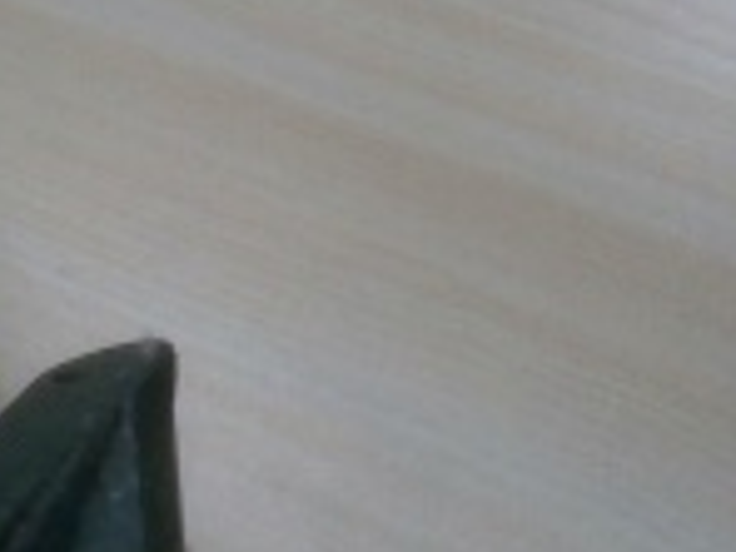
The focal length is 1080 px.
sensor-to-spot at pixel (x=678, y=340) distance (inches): 6.4
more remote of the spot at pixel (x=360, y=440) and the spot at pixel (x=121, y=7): spot at pixel (x=121, y=7)
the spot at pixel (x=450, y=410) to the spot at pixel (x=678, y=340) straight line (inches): 1.5
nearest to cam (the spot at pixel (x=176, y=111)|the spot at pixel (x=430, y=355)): spot at pixel (x=430, y=355)
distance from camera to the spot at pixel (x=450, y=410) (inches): 6.3
